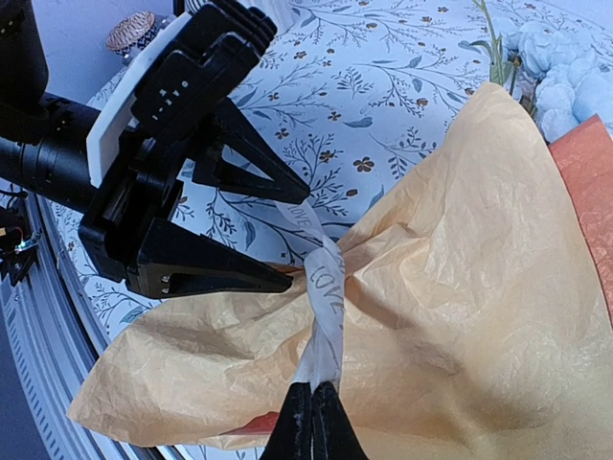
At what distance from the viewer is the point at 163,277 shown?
0.145 meters

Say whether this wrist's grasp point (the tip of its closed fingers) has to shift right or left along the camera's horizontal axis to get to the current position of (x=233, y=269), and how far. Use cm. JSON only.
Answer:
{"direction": "left", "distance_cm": 3.5}

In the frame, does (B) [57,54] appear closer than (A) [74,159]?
No

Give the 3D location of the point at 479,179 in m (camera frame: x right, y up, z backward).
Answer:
(0.080, 0.023, -0.137)

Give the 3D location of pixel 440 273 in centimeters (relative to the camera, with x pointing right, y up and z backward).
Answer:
(6.1, -2.1, -14.1)

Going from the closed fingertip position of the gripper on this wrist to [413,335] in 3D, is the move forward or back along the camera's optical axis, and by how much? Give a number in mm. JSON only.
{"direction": "forward", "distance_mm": 49}

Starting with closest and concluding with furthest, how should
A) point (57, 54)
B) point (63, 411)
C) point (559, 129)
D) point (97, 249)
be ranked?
point (97, 249) < point (559, 129) < point (63, 411) < point (57, 54)

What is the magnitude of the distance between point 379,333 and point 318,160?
179mm

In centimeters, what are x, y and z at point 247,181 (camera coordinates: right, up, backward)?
(-3.8, 2.9, -20.3)

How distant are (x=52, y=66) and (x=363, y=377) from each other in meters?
0.737

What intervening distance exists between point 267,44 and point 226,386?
0.163m

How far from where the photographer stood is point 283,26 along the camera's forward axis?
40.0 centimetres

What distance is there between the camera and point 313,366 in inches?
3.74

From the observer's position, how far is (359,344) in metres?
0.148

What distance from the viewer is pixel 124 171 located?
0.415 feet

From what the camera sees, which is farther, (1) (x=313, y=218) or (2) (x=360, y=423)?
(1) (x=313, y=218)

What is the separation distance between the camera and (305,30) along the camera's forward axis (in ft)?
1.303

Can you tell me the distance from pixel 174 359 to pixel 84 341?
7.47 inches

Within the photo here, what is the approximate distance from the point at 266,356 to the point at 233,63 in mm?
136

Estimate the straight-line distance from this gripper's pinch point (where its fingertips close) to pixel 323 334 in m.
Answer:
0.022

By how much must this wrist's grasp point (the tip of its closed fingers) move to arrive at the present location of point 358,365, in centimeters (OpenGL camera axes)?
(2.3, -1.3, -5.1)

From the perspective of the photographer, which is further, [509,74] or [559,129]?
[509,74]

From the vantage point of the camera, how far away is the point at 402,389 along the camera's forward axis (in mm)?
140

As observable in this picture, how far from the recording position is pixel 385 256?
0.518 feet

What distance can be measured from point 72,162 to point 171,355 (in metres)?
0.123

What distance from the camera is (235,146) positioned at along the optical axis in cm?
17.3

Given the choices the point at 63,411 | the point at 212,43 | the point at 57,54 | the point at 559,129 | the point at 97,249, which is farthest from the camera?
the point at 57,54
